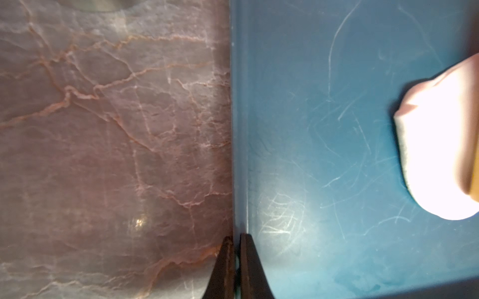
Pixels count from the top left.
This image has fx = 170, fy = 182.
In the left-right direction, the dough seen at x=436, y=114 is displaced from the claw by 11.5 centimetres to the right.
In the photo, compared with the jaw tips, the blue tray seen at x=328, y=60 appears higher.
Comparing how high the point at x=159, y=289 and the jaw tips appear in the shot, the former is lower.
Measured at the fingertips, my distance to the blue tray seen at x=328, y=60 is 10.8 centimetres.
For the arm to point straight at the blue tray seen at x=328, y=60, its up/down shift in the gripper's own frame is 8.7 centimetres up.
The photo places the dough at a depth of 9.7 centimetres.
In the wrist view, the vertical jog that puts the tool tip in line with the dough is 6.0 centimetres up.
